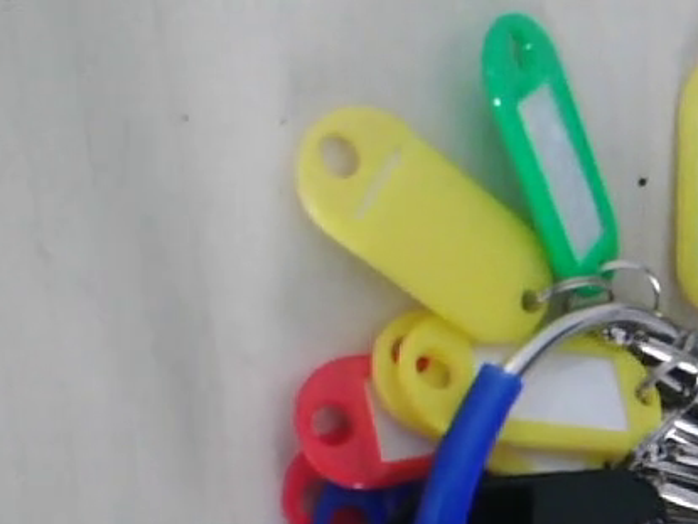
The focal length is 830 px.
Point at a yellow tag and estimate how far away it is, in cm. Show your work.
Location: (388, 197)
Opposite edges: (309, 132), (538, 320)
Apparent size = √((538 − 309)² + (320 − 132)²) = 296 px
True size ≈ 4.7 cm
Distance = focal length × true size ÷ apparent size = 830 × 4.7 ÷ 296 = 13.2 cm
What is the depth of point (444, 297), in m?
0.130
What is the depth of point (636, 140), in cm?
15.1
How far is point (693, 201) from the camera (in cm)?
15.5
